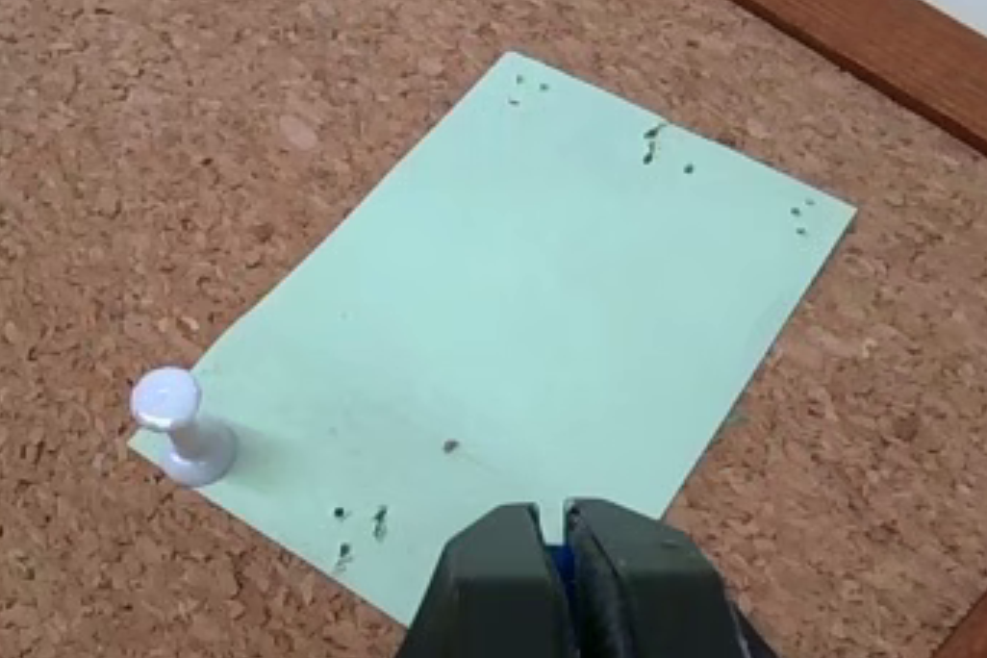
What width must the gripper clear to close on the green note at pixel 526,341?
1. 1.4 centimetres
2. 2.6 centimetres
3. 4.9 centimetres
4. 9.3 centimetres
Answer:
3
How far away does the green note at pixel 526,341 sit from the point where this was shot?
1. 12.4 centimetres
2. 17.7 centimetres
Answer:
1
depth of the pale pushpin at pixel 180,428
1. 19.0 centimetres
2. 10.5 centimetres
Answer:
2
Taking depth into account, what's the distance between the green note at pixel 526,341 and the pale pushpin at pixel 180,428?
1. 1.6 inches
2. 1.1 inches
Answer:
1
